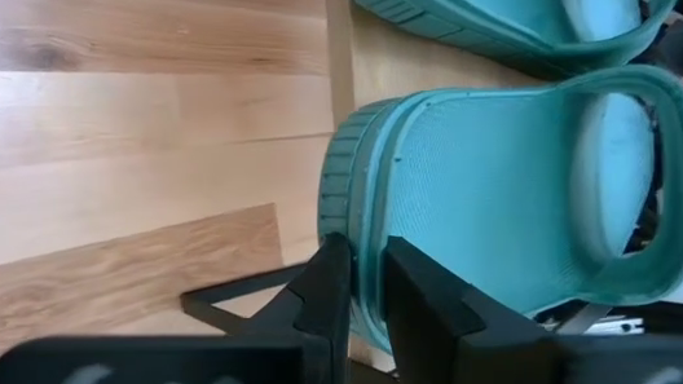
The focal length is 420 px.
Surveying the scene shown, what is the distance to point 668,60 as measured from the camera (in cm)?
33.7

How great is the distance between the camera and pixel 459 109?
0.441 feet

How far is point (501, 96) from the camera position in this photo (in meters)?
0.151

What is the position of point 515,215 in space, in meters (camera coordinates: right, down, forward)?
(0.067, 0.009, 0.164)

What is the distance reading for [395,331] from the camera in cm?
9.3

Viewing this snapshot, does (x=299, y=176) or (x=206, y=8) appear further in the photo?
(x=299, y=176)

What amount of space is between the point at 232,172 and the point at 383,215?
0.194 m

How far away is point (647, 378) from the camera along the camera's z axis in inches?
1.46

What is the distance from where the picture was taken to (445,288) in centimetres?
7.5

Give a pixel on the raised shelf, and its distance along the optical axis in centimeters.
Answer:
(423, 69), 16.1 centimeters

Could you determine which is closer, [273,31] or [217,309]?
[217,309]

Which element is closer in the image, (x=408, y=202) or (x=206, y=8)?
(x=408, y=202)

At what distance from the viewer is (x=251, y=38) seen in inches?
11.29

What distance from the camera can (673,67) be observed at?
1.128 feet

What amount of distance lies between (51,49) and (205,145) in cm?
9.4

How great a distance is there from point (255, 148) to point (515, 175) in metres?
0.180

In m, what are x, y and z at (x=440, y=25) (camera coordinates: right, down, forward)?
(0.034, -0.057, 0.142)

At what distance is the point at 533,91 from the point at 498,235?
6.0cm
